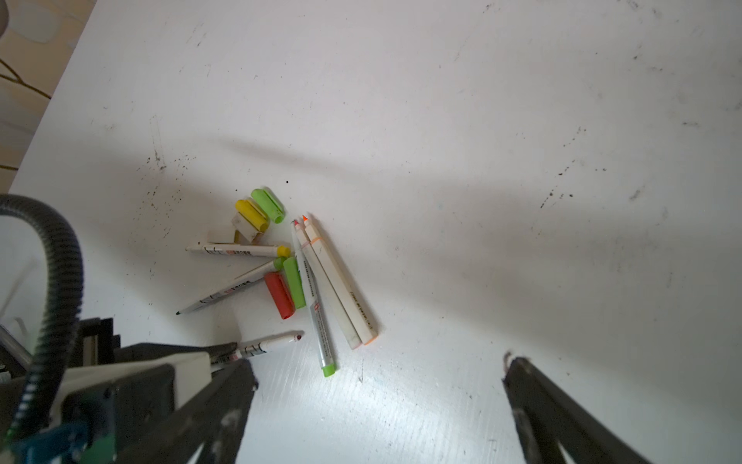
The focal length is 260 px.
**Reading the picture upward from its lower edge, which comes last, the green pen cap at pixel (264, 198) or the red pen cap at pixel (274, 279)?
1. the green pen cap
2. the red pen cap**
1. the green pen cap

**Taking leftward in the camera view as positive, is the sideways position of the red pen cap at pixel (274, 279) minus that of the gripper positive or negative?
1. positive
2. negative**
1. positive

